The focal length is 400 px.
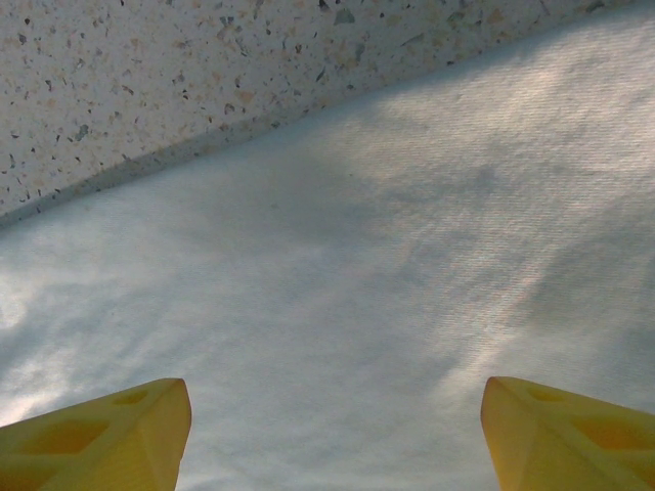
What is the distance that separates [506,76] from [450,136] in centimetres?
1.9

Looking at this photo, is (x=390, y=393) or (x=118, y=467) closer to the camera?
(x=118, y=467)

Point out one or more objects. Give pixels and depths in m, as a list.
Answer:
- speckled counter (205, 72): 0.123 m

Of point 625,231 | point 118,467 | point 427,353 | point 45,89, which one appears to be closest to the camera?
point 118,467

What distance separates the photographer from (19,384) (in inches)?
7.23

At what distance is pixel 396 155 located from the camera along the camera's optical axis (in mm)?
112

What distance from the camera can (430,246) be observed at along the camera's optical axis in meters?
0.12

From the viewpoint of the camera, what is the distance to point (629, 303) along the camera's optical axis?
10.3 centimetres

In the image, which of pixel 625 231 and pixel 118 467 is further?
pixel 625 231

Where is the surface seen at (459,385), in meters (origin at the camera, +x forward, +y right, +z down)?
(0.121, 0.040, 0.041)

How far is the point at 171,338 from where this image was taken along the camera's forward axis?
0.15 metres

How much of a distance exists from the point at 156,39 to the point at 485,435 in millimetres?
146

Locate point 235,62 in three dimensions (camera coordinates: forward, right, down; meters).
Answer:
(0.119, -0.028, -0.056)

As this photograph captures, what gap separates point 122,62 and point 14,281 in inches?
4.22

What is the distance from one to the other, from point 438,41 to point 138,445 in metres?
0.11

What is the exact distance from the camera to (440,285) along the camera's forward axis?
11.6 cm

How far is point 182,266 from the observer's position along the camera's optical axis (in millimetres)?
142

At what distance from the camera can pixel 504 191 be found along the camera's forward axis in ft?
0.35
